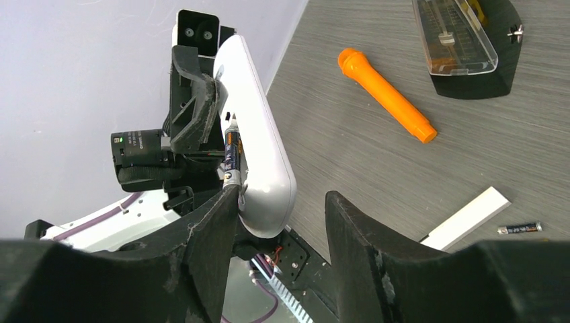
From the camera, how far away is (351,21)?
594 millimetres

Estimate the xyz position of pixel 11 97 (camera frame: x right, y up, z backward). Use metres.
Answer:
(-0.481, 0.113, -0.504)

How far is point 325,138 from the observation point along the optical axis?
0.58 m

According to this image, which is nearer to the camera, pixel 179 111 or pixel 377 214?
pixel 179 111

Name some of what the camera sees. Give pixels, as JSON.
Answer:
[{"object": "clear-lidded black box", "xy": [463, 54]}]

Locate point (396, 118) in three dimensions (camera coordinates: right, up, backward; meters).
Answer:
(0.175, 0.070, -0.460)

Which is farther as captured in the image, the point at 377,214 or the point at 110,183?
the point at 110,183

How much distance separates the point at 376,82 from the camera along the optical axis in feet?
1.60

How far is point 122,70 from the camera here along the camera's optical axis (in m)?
0.58

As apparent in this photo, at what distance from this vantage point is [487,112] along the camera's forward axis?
0.40 m

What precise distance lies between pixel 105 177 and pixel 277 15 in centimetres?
56.7

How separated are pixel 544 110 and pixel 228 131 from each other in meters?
0.40

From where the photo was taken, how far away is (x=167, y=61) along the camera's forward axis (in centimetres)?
62.6

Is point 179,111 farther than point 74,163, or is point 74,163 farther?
point 74,163

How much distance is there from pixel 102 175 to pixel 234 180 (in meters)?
0.63

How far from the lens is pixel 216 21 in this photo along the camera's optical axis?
0.964 ft

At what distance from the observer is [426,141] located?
43.4cm

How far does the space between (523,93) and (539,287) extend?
0.45m
